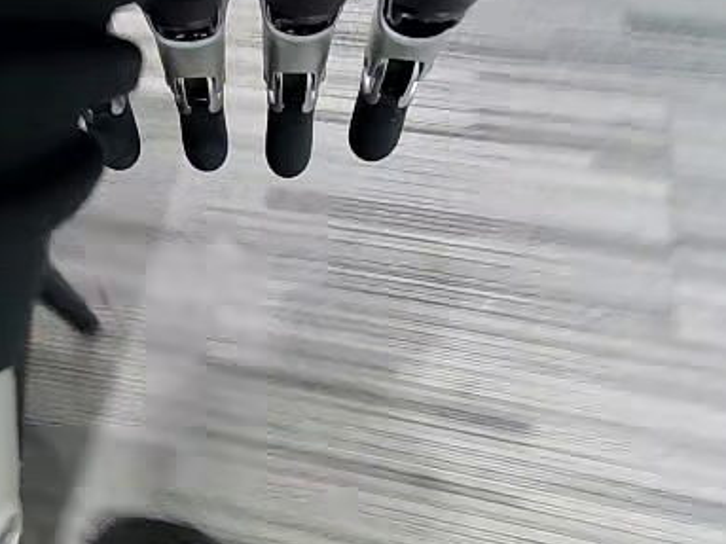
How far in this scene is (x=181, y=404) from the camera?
599 millimetres

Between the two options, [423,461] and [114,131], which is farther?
[423,461]

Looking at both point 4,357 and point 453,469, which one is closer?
point 4,357

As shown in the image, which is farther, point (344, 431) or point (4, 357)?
point (344, 431)

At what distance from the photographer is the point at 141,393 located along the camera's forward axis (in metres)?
0.598

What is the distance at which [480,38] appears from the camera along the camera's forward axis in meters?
0.798

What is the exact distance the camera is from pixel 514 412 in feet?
2.085

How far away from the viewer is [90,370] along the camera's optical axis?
601 mm

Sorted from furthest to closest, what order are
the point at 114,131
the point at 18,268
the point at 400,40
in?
the point at 114,131 > the point at 400,40 > the point at 18,268

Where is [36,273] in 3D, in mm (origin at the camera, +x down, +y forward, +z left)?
(0, 71, 42)

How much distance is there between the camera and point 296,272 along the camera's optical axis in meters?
0.666

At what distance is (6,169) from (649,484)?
0.679 m

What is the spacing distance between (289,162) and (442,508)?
483 millimetres

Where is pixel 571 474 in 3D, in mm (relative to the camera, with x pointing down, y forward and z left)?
(197, 620, -196)

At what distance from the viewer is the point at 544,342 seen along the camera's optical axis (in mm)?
666

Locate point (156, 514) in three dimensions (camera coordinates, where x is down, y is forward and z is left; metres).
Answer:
(0.243, 0.556, 0.203)

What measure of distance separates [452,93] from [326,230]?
9.14 inches

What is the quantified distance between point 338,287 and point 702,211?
1.310 ft

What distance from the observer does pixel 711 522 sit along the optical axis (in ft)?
2.034

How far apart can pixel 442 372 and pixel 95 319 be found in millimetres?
372

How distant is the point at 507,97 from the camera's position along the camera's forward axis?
0.771 meters

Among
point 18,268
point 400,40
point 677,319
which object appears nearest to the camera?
point 18,268

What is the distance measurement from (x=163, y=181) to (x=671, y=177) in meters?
0.571
